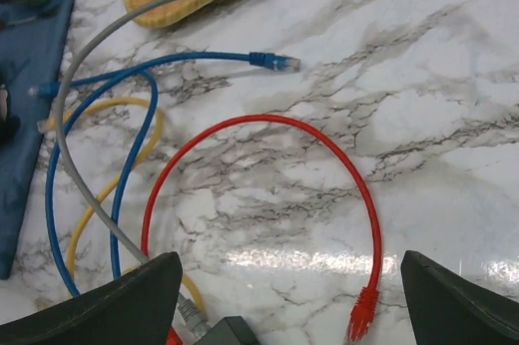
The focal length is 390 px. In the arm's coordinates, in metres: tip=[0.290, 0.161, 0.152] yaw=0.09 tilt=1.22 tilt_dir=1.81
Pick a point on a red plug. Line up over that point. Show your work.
Red plug: pixel (363, 312)
Spot straight below the gripper: (369, 293)
Gap right in the picture ≈ -0.003 m
Gap up in the picture ≈ -0.013 m
Picture right, in the arm's axes = (cos(yaw), sin(yaw)) = (cos(0.09), sin(0.09)) = (0.996, 0.090)
Picture up, in the arm's axes = (-sin(yaw), cos(yaw)) = (-0.090, 0.996)
Move = gap right × picture right + gap up × picture up = -0.003 × (0.996, 0.090) + (-0.013) × (-0.090, 0.996) = (-0.002, -0.013) m
New position = tip + move = (0.290, 0.161) + (-0.002, -0.013) = (0.288, 0.148) m
Distance to move = √((-0.002)² + (-0.013)²) = 0.013 m
Lined up to begin with (within 0.02 m)? 0.013 < 0.02, so yes
